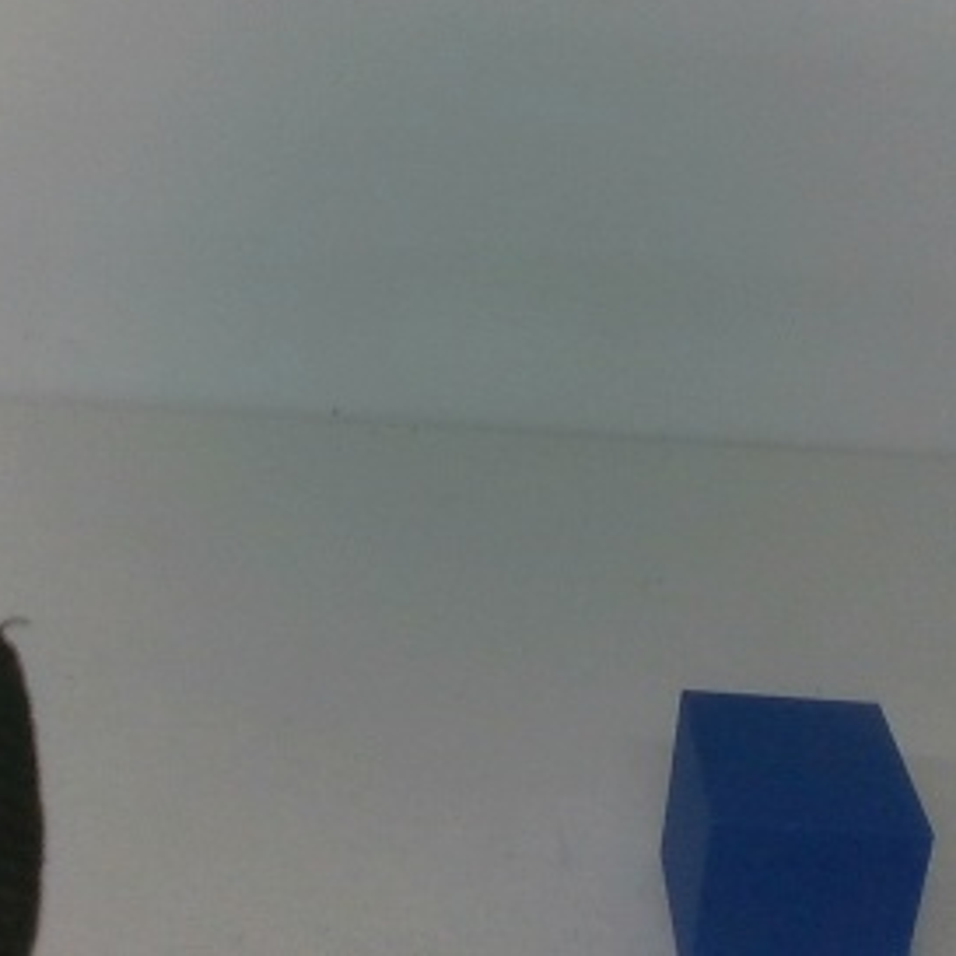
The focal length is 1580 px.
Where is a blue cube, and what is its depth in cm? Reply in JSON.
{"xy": [796, 838], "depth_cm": 35.0}
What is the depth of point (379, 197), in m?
0.618
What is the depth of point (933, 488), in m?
0.632
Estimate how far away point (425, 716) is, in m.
0.469
